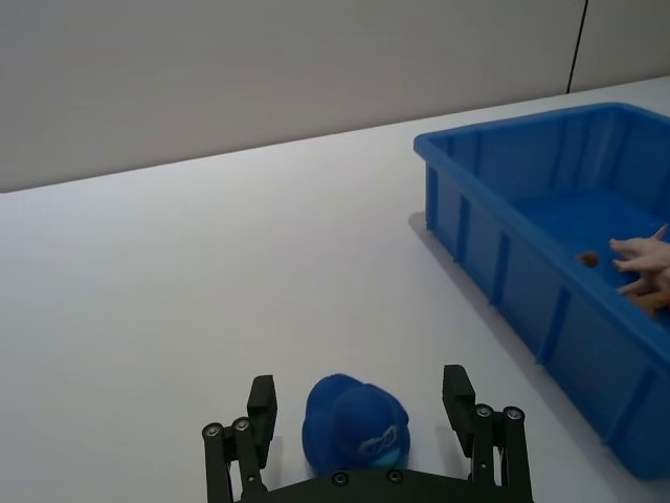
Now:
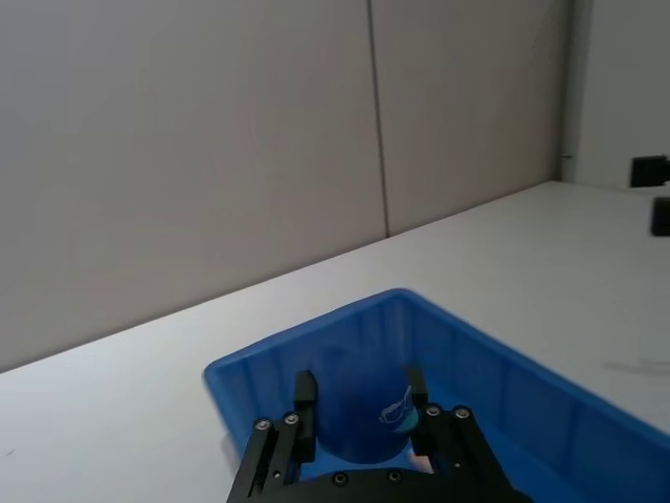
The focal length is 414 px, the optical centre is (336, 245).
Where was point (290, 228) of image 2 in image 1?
[468, 64]
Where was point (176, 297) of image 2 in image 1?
[349, 115]
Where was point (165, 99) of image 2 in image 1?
out of view
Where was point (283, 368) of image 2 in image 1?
[484, 152]
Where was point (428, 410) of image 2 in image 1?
on the gripper
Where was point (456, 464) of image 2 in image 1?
on the gripper
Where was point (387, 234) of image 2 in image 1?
[568, 90]
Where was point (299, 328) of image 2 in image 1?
[506, 118]
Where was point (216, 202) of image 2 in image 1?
[403, 20]
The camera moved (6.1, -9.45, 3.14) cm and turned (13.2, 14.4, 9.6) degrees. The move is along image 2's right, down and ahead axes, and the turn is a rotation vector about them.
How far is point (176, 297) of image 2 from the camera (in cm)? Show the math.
In image 1: (349, 115)
Lens distortion: small
Corrected for the turn = (349, 115) rotated by (-13.2, -14.4, -9.6) degrees = (231, 221)
Disparity in y = 221 - 297 = -76 px
Pixels from centre = 221 - 245 = -24 px
Depth = (focal length * move down - pixels from centre * move ahead) / disparity = (414 * (-9.45) - (-24) * 3.14) / (-76) = (-3912.3 - (-75.36)) / (-76) = -3836.94 / (-76) = 50.5 cm
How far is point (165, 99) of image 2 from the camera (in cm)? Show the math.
In image 1: out of view, so can't triangulate
Depth by eye: about 43.7 cm
